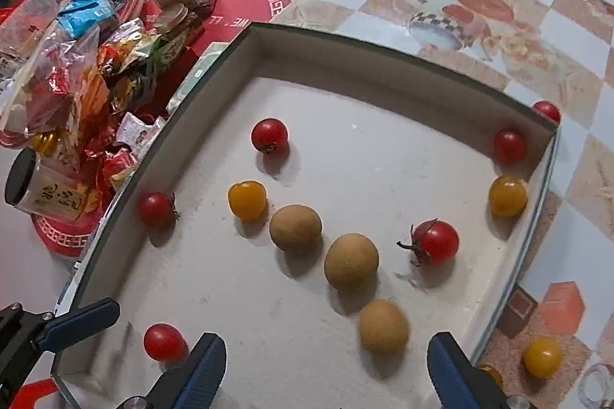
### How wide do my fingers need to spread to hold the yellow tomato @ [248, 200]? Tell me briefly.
Just about 2.0 cm.

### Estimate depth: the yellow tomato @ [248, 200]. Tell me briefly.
Somewhere near 17.0 cm.

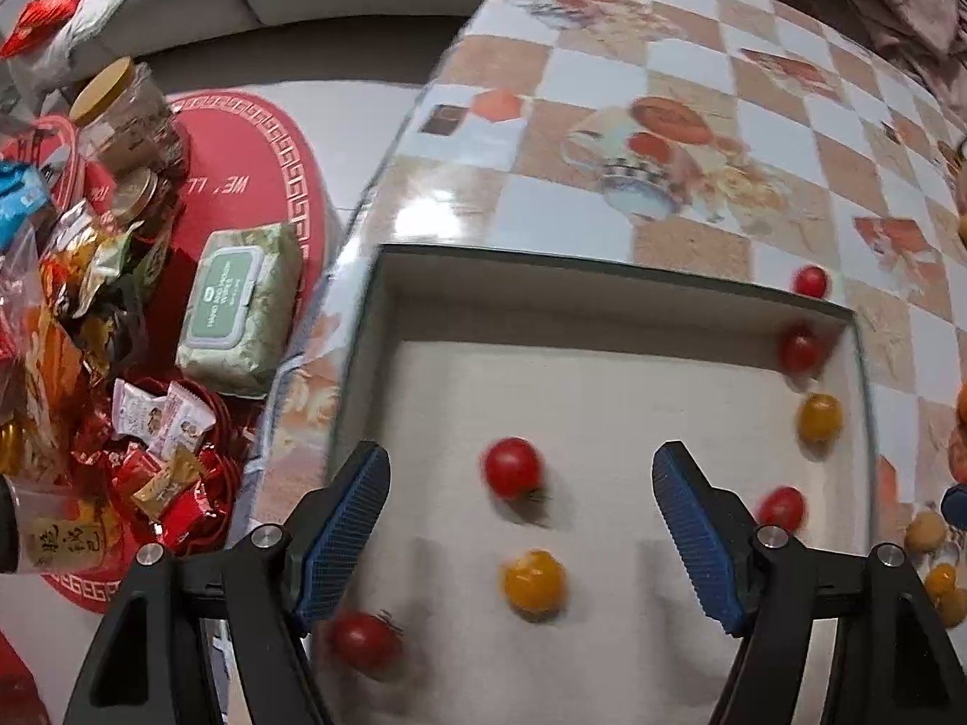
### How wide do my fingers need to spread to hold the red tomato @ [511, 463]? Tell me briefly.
Just about 2.0 cm.

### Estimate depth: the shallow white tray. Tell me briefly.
Somewhere near 17.5 cm.

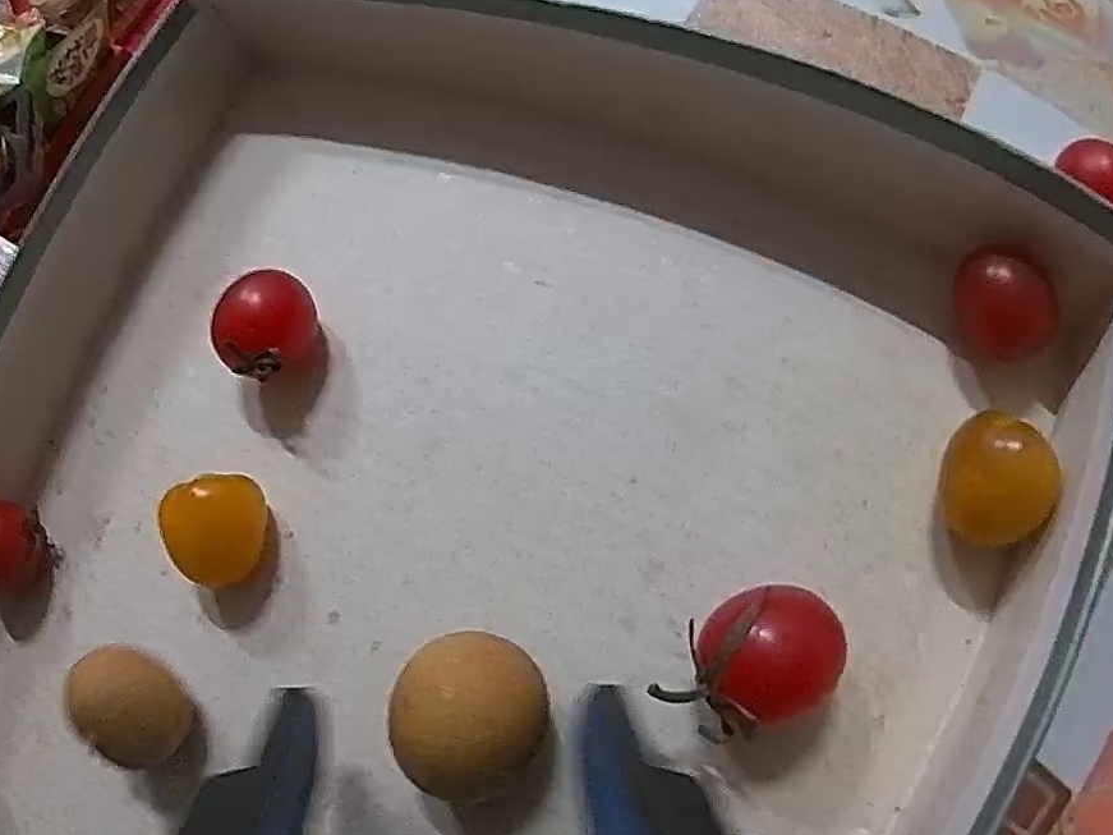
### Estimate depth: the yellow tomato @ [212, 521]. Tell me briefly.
Somewhere near 13.9 cm.

